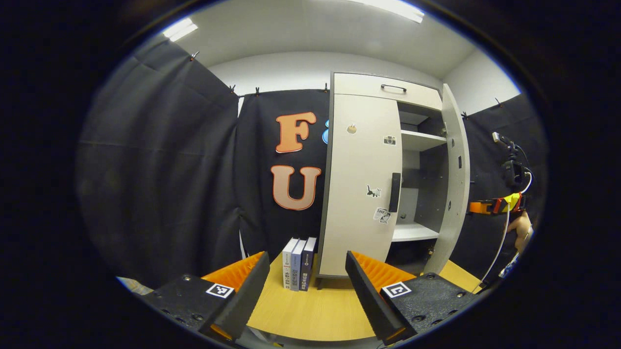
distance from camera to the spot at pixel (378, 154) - 50.9 cm
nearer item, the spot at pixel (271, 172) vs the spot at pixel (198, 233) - The spot at pixel (198, 233)
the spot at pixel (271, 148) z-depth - 109.0 cm
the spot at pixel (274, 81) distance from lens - 115.2 cm
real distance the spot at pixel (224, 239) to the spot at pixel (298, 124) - 106.8 cm
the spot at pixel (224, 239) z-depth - 88.0 cm
